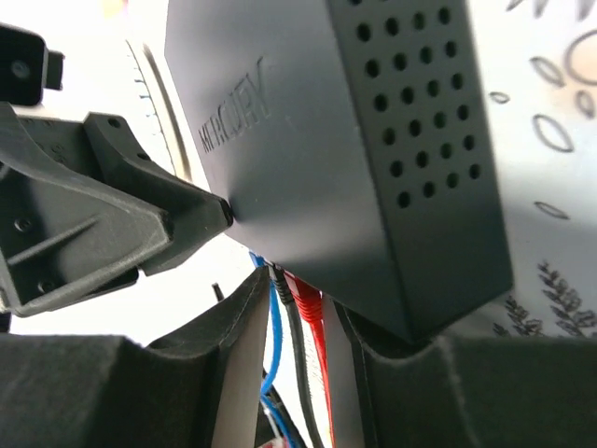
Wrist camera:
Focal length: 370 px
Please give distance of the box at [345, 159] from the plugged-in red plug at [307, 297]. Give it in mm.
My estimate is 91mm.

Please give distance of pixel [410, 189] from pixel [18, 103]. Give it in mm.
My estimate is 241mm.

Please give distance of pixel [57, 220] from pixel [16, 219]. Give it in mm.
My estimate is 18mm.

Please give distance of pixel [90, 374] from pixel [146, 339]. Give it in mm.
My estimate is 766mm.

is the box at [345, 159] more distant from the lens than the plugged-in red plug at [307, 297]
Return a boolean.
false

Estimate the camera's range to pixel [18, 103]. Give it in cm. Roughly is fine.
21cm.

